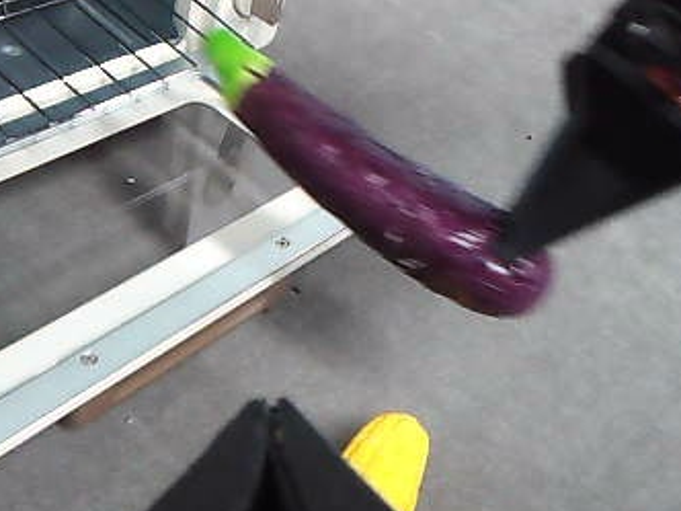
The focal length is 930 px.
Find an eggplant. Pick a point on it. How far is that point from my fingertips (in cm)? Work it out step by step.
Where the fingertips would meet: pixel (275, 467), depth ≈ 12.3 cm
Eggplant: pixel (413, 216), depth ≈ 36.7 cm
Forward = object depth − fingertip depth = 36.7 − 12.3 = 24.4 cm
Right of the fingertips ≈ 5.6 cm
Down from the fingertips ≈ -4.0 cm
Distance = √(forward² + right² + down²) = √(24.4² + 5.6² + (-4.0)²) = 25.4 cm
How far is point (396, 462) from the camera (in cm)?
39.9
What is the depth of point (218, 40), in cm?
42.3
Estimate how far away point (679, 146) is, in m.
0.32
